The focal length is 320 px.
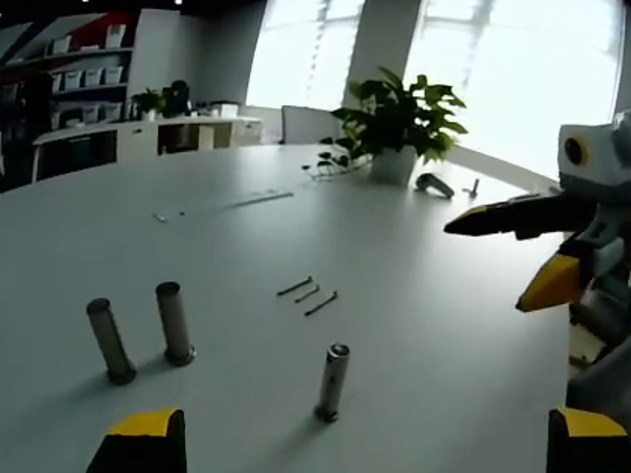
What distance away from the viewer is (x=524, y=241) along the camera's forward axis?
0.658 meters

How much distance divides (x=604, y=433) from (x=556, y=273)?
0.108 metres

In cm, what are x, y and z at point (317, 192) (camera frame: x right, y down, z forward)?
(0.2, -10.2, 73.4)

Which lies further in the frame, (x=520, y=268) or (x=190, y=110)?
(x=190, y=110)

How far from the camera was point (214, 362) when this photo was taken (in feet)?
0.761

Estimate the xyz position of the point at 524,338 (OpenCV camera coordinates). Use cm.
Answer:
(24.1, 11.4, 29.9)

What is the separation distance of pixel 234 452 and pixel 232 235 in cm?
33.0

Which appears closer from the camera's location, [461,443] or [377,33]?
[461,443]

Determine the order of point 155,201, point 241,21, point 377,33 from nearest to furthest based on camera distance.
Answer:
point 155,201
point 377,33
point 241,21

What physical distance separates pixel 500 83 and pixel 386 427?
8.898 ft

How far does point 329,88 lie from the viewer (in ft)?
10.684

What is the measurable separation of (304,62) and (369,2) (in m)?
1.087

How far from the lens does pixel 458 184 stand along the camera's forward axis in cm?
119.8

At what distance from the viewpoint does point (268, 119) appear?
156.21 inches

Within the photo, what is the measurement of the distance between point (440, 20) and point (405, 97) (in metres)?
2.203

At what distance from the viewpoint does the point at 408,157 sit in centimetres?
91.3

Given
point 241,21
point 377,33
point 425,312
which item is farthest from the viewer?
point 241,21

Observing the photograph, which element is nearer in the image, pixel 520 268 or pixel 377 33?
pixel 520 268

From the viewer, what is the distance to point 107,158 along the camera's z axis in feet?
8.643

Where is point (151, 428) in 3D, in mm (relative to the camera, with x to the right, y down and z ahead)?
(-53, 56, 76)

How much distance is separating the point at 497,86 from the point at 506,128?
36.9cm

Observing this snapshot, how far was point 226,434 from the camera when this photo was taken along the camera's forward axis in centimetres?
17.3

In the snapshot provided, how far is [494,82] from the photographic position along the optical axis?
2082 mm
